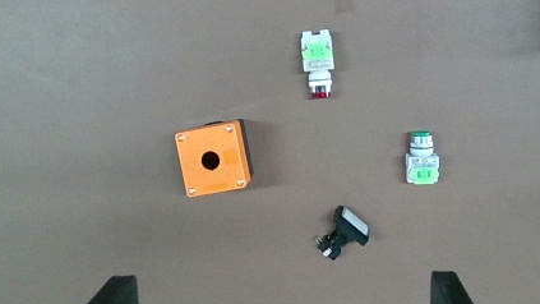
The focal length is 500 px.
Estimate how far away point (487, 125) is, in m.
0.63
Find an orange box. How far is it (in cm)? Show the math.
Location: (215, 152)
Endpoints: (180, 164), (248, 152)
Apparent size = √((248 - 180)² + (164 - 152)²) = 69 px
True size ≈ 8.0 cm
Depth = focal length × true size / apparent size = 500 × 8.0 / 69 = 58.0 cm
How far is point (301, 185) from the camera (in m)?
0.64
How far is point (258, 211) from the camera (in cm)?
64.2
